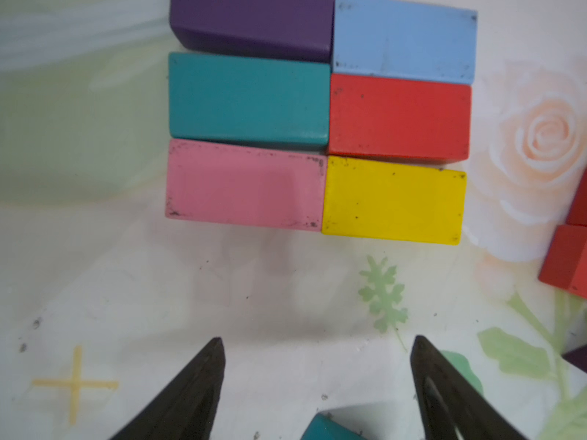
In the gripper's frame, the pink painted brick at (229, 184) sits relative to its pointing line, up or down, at 2.1 in up.
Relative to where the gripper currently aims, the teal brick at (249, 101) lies 1.1 in left and 3.2 in up.
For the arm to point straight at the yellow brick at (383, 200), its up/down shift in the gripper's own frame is 1.8 in up.
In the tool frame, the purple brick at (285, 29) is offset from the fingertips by 0.5 in left, 4.1 in up and 2.1 in forward.
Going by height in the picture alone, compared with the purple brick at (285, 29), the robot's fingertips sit lower.
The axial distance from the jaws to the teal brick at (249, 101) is 1.6 in.
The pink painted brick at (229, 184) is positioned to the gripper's left.
